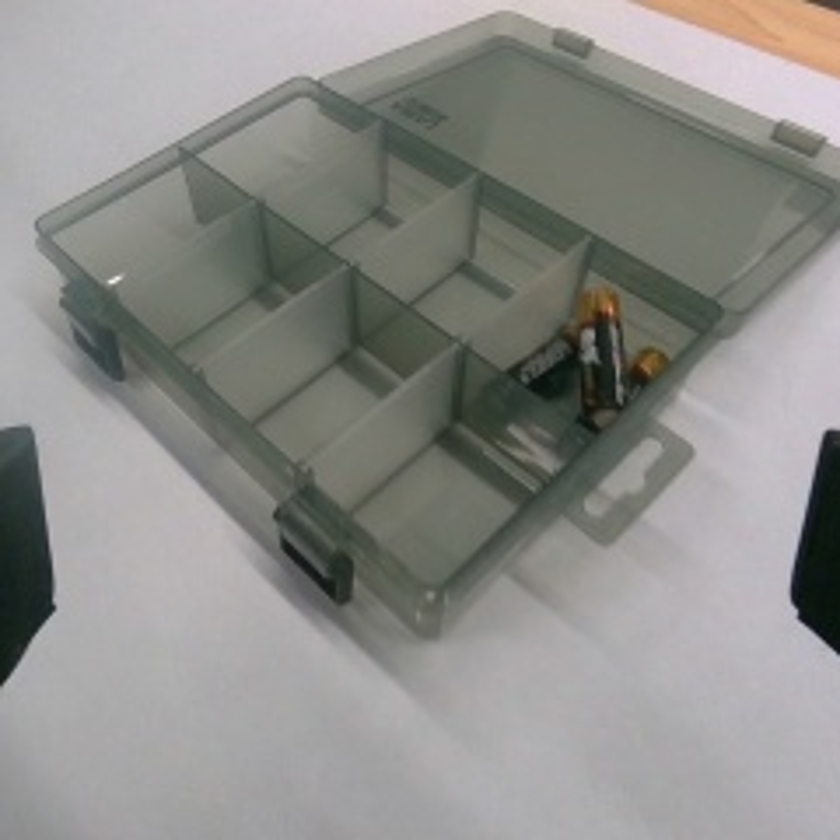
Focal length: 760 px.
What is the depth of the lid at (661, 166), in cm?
34.7
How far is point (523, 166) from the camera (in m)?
0.33
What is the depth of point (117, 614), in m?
0.23
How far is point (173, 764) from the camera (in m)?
0.20
